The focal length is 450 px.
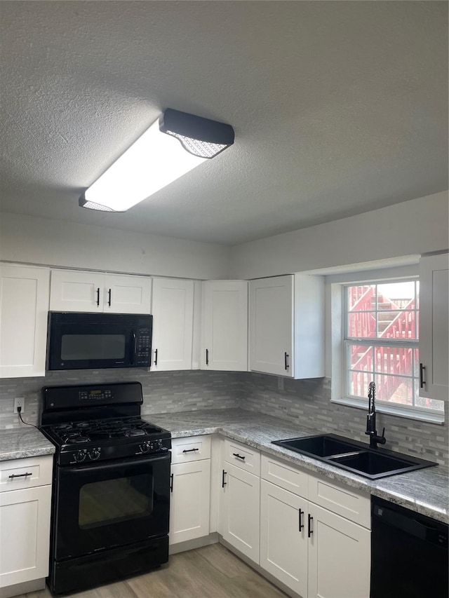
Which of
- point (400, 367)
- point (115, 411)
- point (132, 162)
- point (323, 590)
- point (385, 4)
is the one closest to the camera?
point (385, 4)

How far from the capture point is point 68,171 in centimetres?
220

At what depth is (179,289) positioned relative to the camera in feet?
12.4

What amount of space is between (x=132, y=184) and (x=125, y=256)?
139cm

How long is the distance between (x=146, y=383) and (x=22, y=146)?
2.37 metres

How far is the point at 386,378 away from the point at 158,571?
2.02m

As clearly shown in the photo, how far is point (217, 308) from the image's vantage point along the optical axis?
3826 millimetres

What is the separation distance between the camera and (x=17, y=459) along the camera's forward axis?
268cm

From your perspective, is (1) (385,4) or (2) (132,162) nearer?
(1) (385,4)

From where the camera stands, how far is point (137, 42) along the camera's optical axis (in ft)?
3.92

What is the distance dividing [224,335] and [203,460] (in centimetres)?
101

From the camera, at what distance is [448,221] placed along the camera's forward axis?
7.66 ft

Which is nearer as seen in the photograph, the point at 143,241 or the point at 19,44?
the point at 19,44

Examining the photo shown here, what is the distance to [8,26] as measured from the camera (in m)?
1.14

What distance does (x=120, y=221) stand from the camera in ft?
10.5

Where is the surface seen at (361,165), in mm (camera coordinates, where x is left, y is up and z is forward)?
(-620, 605, 2033)

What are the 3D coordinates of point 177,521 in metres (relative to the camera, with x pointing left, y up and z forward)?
(0.33, -1.59, 3.23)

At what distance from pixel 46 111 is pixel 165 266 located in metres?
2.16

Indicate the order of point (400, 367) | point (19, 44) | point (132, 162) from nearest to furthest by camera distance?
point (19, 44), point (132, 162), point (400, 367)

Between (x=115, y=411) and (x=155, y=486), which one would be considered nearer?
(x=155, y=486)

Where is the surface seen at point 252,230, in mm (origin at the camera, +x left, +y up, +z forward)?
(-217, 521, 3443)

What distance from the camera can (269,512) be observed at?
2900 millimetres

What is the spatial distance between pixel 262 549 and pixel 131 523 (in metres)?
0.88
